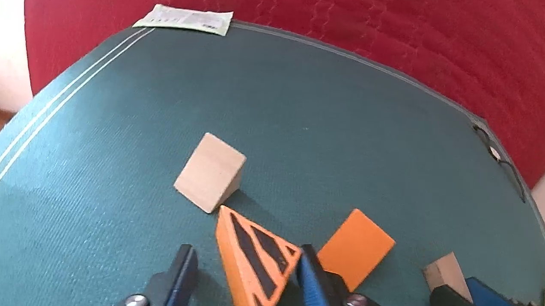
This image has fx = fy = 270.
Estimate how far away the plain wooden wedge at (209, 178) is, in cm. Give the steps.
Actual span ≈ 4.0 cm
Edges: (193, 203), (231, 146)
Apparent span = √((231 - 193)² + (203 - 146)²) = 69 px
Distance = focal length × actual span / apparent span = 270 × 4.0 / 69 = 15.7 cm
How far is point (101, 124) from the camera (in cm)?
18.6
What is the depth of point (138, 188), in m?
0.15
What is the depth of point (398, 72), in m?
0.42
